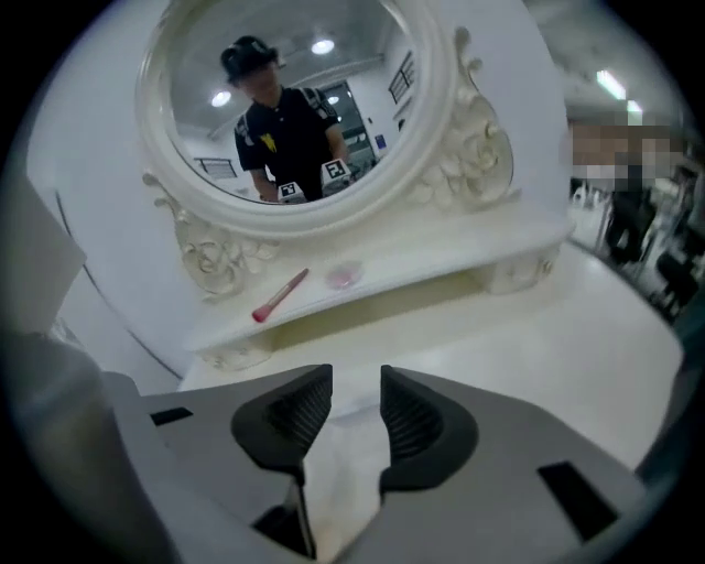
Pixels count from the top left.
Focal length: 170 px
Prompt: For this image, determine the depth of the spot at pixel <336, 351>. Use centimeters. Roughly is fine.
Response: Approximately 24 cm.

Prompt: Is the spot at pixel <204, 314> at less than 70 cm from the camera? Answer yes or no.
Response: yes

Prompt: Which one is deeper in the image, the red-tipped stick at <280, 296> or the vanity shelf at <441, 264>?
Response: The red-tipped stick is farther.

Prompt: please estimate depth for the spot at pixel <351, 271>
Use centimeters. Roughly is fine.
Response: Maybe 23 cm.

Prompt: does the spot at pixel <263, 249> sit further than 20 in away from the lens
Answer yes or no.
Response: no

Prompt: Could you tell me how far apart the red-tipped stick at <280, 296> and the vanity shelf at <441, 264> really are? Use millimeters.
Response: About 214 mm apart.

